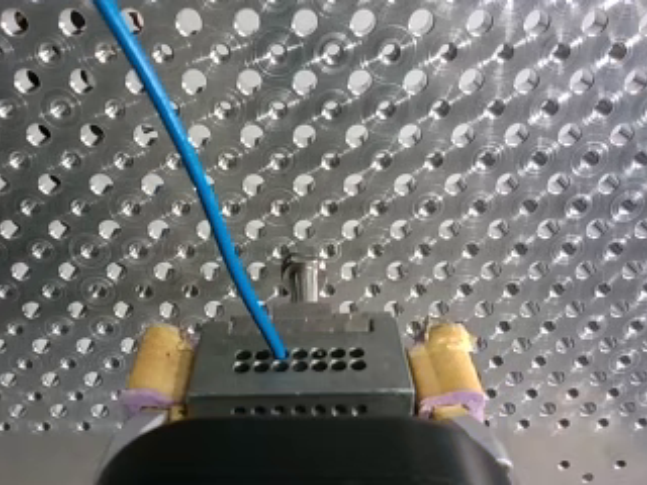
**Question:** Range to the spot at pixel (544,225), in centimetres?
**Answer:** 25.3 cm

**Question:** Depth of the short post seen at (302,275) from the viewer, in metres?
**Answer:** 0.249 m

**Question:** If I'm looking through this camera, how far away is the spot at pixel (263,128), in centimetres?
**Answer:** 22.7 cm

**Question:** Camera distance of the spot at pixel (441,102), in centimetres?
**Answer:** 22.7 cm

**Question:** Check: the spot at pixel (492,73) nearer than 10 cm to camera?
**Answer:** No

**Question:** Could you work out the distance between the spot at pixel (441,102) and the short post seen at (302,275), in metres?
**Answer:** 0.086 m

